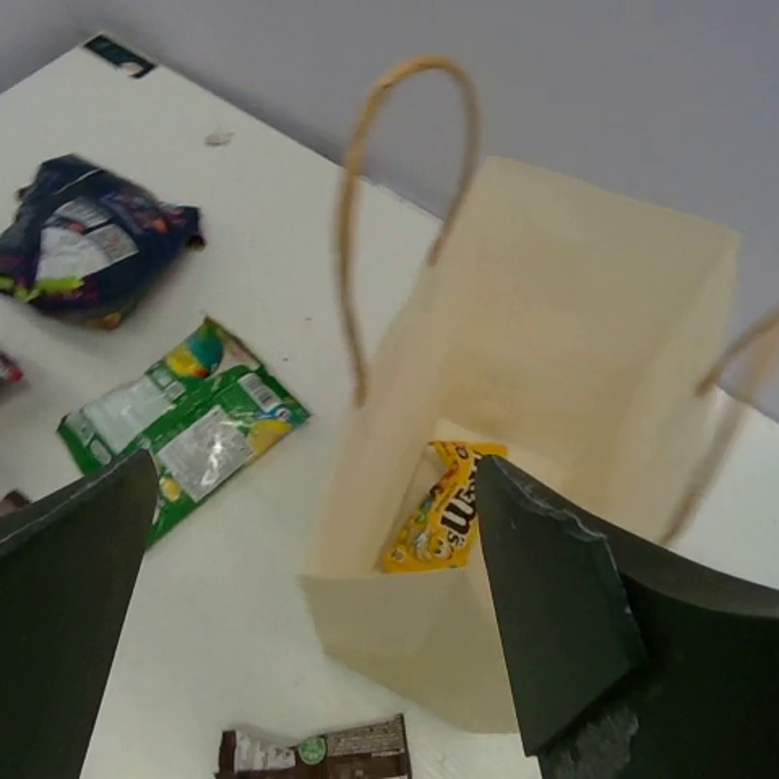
* **side shift to align with the paper bag @ column 559, row 331:** 13.1 centimetres to the right
* **side shift to align with the yellow candy pack @ column 435, row 539:** 7.2 centimetres to the right
* **end effector to the yellow candy pack @ column 435, row 539 axial:** 12.5 centimetres
